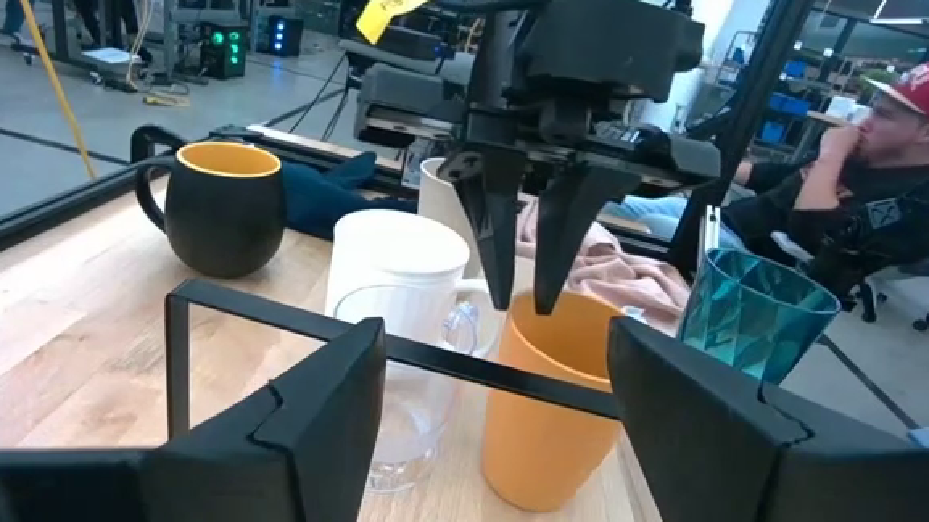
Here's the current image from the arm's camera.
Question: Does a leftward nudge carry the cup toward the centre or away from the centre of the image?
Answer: toward the centre

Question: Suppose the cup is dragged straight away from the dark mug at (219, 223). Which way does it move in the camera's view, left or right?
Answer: right

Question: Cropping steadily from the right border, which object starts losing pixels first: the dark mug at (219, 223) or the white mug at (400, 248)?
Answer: the white mug

